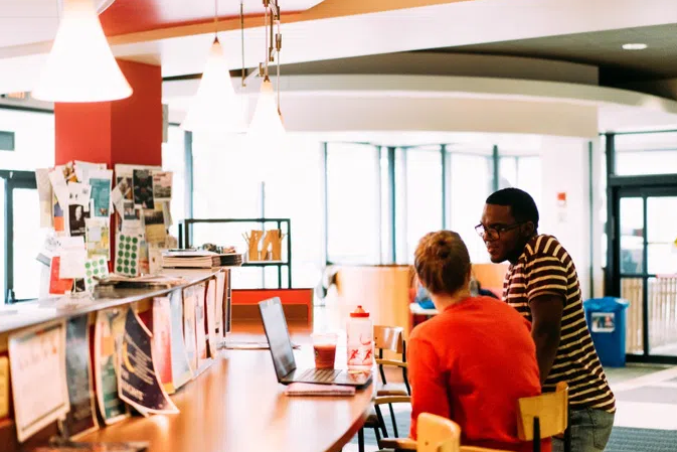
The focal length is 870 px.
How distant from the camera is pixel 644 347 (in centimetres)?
1092

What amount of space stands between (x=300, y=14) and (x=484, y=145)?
28.7ft

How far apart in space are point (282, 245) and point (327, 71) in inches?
152

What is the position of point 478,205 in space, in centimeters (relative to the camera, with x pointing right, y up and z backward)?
(222, 32, -1394)

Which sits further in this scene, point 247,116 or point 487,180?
point 487,180

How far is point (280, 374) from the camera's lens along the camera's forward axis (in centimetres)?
324

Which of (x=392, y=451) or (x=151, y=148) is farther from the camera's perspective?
(x=151, y=148)

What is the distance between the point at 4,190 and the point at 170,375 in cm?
720

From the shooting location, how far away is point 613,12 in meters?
4.96

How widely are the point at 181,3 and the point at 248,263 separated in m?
2.02

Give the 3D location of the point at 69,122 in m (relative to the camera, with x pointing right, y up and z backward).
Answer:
(-1.74, 0.67, -5.63)

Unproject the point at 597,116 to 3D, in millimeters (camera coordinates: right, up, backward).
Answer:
(3119, 1323, -10586)

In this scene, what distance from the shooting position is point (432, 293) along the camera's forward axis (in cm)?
273

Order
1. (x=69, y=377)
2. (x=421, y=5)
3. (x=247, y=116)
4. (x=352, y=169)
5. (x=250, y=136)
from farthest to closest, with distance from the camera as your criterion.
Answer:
(x=352, y=169) > (x=247, y=116) > (x=421, y=5) > (x=250, y=136) > (x=69, y=377)

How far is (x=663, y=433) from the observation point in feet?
23.0

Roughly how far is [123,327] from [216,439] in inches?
20.2

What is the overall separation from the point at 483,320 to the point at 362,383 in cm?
67

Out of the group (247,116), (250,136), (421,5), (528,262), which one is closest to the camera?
(528,262)

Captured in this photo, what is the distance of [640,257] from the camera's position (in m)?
11.0

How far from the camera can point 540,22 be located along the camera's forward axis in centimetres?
516

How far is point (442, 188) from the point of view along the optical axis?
13.4 metres

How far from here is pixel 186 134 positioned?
35.8ft

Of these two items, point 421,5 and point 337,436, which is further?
point 421,5
